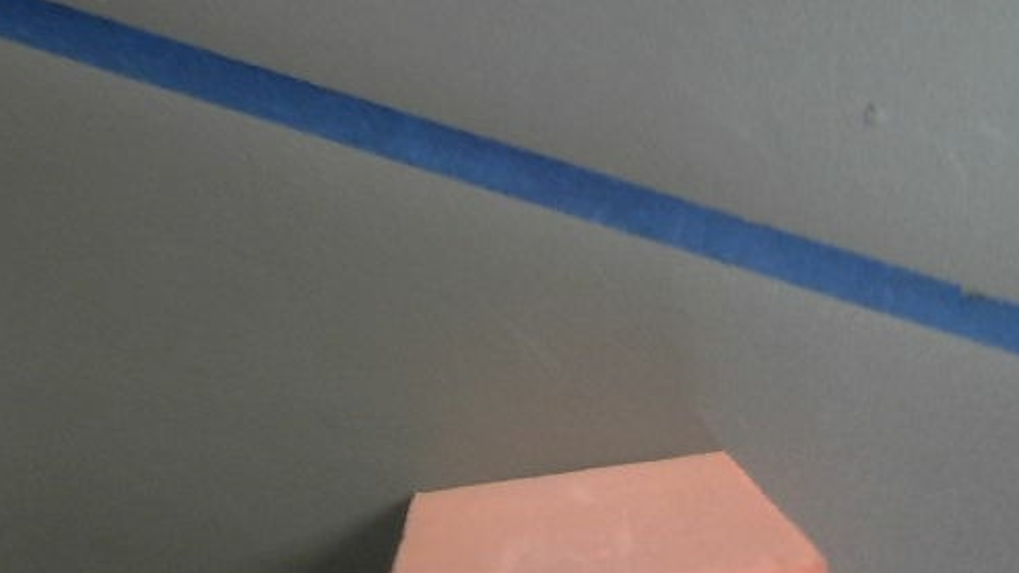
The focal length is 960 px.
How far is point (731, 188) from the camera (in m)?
0.189
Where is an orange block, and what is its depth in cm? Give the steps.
Pixel: (661, 551)
Endpoints: (401, 548), (815, 548)
Apparent size = 815 - 401 = 414 px
True size ≈ 6.6 cm
Distance = focal length * true size / apparent size = 960 * 6.6 / 414 = 15.3 cm
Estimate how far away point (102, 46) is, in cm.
18.7
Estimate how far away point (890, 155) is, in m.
0.191
